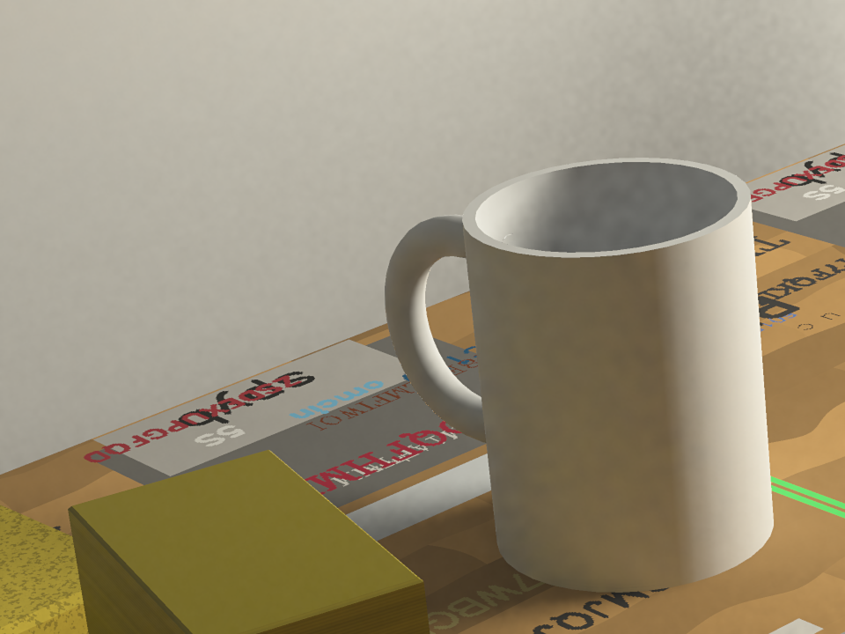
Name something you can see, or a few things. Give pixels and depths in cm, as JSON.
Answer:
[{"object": "mug", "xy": [605, 368], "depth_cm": 64.8}]

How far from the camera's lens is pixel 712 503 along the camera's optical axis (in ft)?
2.182

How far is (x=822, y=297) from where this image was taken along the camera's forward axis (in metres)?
0.822

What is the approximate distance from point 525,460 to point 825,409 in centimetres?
11.5

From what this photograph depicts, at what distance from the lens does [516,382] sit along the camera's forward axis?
66.0 centimetres

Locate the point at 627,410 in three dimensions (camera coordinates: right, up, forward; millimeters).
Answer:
(45, -21, 651)

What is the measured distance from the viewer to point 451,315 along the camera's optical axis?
0.840 m

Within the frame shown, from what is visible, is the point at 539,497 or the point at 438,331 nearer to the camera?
the point at 539,497

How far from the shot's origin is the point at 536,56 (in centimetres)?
110.4

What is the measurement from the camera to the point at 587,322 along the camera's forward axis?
645mm

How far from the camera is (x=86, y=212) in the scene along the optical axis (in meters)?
0.994

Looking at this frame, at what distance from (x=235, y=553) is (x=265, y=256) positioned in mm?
501

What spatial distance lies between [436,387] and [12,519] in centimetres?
11.2

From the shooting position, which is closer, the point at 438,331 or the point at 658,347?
the point at 658,347

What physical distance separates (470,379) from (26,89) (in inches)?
9.58

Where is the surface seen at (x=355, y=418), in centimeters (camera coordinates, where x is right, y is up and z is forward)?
(-1.8, -2.7, 77.8)

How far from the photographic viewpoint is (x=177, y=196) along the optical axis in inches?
39.99

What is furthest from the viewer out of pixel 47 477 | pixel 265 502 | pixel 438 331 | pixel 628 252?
pixel 438 331
